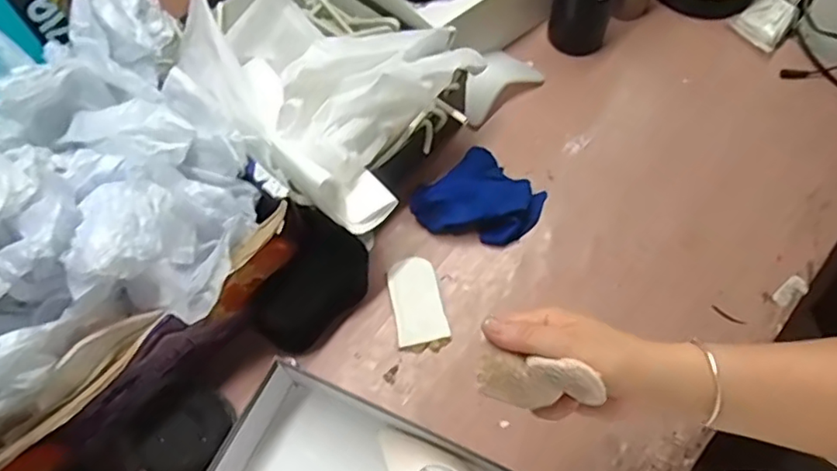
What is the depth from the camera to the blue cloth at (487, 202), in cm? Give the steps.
Opposite edges: (440, 177), (522, 237)
Real size parallel to the image plane ≈ 11.9 cm
Size in the image = √((522 - 440)² + (237 - 177)²) = 102 px
Focal length ≈ 610 px
Distance = focal length · real size / size in the image = 610 · 11.9 / 102 = 71.2 cm
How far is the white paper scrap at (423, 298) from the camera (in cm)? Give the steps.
Opposite edges: (405, 258), (421, 351)
Real size parallel to the image plane ≈ 10.4 cm
Size in the image = √((421 - 405)² + (351 - 258)²) = 94 px
Distance = focal length · real size / size in the image = 610 · 10.4 / 94 = 67.5 cm
